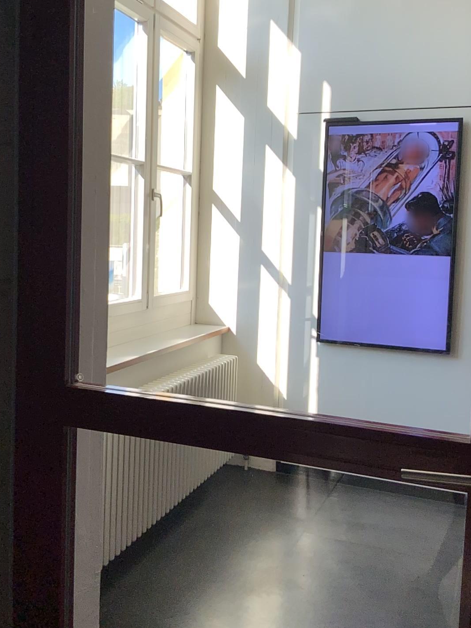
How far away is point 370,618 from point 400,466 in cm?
172

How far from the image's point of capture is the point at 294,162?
4072 mm

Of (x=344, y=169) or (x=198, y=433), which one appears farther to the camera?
(x=344, y=169)

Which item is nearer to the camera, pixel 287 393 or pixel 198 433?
pixel 198 433

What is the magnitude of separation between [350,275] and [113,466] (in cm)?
185

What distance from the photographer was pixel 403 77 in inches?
150

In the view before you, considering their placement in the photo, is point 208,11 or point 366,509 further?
point 208,11

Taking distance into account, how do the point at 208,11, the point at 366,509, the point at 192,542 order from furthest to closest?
the point at 208,11 → the point at 366,509 → the point at 192,542

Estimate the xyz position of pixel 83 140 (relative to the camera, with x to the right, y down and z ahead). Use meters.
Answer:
(-0.43, -0.49, 1.97)

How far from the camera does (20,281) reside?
1598 mm

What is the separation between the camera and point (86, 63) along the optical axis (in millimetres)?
2003

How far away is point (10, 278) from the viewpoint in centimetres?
159

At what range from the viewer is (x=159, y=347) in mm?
3784

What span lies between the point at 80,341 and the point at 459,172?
255 cm

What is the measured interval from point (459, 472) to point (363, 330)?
2.77 m

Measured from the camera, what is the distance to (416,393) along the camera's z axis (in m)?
3.96

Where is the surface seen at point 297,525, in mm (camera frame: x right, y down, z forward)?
(305, 1038, 3532)

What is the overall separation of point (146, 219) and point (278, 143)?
2.92ft

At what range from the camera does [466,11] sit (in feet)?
12.0

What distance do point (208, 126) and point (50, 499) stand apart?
3.04 metres

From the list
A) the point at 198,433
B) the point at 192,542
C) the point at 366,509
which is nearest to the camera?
the point at 198,433

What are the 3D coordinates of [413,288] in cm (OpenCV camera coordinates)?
(97, -14, 387)

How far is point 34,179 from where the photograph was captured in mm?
1556
